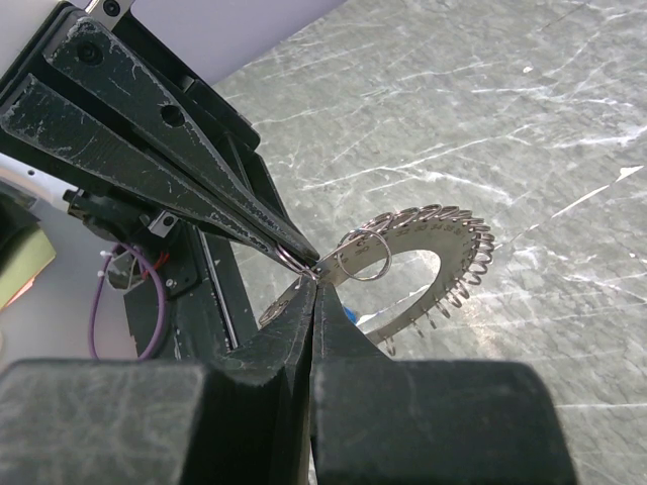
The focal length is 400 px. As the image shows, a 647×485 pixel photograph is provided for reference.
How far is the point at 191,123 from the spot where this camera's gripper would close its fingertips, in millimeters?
81

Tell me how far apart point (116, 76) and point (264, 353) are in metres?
0.12

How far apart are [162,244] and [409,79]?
402mm

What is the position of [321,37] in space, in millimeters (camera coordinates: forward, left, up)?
(645, 15, 331)

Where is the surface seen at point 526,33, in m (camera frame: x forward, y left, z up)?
(0.509, -0.253, 0.267)

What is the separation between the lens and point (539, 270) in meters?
0.38

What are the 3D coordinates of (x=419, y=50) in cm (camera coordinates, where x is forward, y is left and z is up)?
(56.1, -12.5, 27.0)

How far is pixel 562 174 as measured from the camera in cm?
41.2

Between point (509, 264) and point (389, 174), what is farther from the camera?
point (389, 174)

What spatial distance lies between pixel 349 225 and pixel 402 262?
0.267ft

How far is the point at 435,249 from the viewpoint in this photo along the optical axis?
0.651 feet

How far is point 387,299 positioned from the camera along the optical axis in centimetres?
41.7

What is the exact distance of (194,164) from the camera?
0.515 ft

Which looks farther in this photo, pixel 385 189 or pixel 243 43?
pixel 243 43

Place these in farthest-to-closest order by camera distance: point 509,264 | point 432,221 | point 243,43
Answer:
point 243,43
point 509,264
point 432,221

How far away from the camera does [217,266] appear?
515 millimetres

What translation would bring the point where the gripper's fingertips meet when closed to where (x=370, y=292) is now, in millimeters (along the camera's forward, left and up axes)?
(278, -48, -37)

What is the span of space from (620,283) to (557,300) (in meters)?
0.05

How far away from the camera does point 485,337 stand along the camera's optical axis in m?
0.37

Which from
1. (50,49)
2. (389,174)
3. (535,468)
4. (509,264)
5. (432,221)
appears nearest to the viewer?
(535,468)

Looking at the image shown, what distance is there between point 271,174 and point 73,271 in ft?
1.12

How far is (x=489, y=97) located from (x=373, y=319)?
1.008 ft

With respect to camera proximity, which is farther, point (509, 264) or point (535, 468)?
point (509, 264)

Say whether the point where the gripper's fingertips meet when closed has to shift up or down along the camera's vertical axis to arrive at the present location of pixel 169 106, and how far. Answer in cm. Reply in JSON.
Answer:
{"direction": "up", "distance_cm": 7.0}

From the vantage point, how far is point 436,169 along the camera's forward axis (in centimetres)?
46.6

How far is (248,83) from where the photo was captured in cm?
65.8

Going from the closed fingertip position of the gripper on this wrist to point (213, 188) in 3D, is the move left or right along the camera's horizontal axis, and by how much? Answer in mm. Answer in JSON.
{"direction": "left", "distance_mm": 42}
